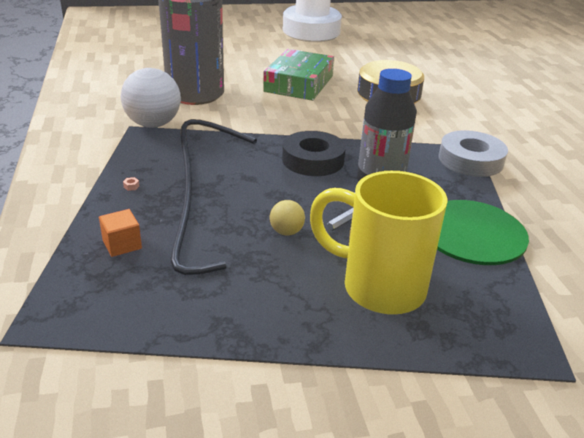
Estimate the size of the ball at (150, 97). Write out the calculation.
Real size ~ 6.5 cm
Endpoints: (150, 68), (150, 127)
Apparent size = 127 - 68 = 59 px
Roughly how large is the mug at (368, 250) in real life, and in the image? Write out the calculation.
Real size ~ 10.5 cm
Endpoints: (357, 303), (386, 171)
Apparent size = sqrt((386 - 357)**2 + (303 - 171)**2) = 135 px
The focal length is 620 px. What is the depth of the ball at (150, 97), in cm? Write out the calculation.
Distance from the camera = focal length * real size / apparent size = 620 * 6.5 / 59 = 68.3 cm
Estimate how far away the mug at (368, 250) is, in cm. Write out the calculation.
Distance from the camera = focal length * real size / apparent size = 620 * 10.5 / 135 = 48.2 cm
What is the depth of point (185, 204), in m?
0.578
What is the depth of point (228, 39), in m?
0.987
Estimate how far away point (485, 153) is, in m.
0.659
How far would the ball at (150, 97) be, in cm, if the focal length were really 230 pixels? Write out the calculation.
Distance from the camera = focal length * real size / apparent size = 230 * 6.5 / 59 = 25.3 cm
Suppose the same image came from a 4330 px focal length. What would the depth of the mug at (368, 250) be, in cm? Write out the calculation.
Distance from the camera = focal length * real size / apparent size = 4330 * 10.5 / 135 = 336.8 cm
